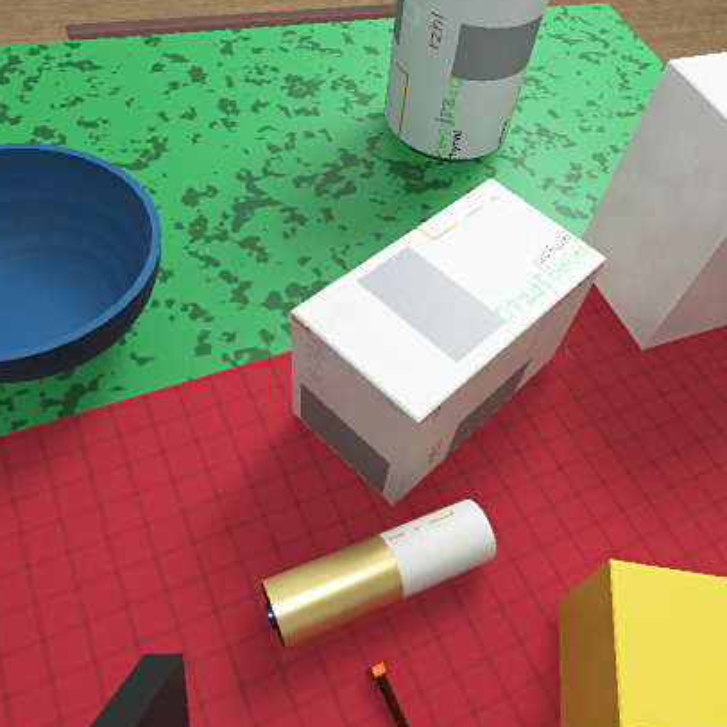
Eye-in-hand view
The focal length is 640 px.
| camera-to-battery at (376, 572) distance | 18.2 centimetres |
| camera-to-cube at (659, 663) distance | 15.2 centimetres |
| camera-to-box at (436, 333) distance | 18.8 centimetres |
| camera-to-bolt at (394, 708) distance | 17.5 centimetres |
| camera-to-bowl at (18, 260) distance | 26.1 centimetres |
